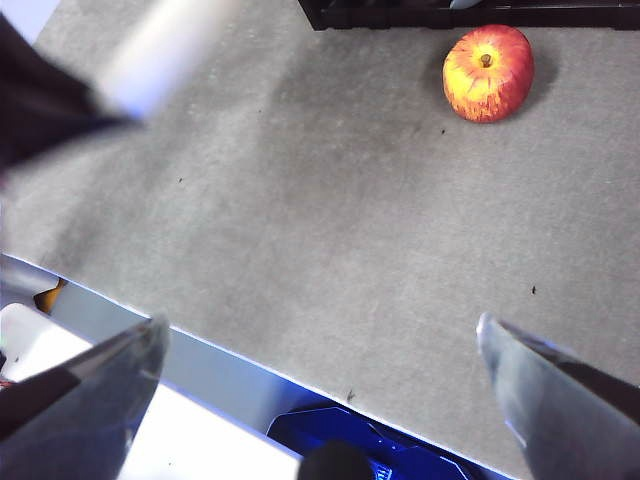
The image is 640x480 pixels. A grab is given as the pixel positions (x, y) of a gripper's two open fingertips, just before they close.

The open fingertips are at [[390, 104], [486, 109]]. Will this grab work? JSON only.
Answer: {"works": false, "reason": "finger_hits_object"}

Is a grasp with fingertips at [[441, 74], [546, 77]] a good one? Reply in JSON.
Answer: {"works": true}

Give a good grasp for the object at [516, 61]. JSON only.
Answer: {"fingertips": [[433, 93], [548, 67]]}

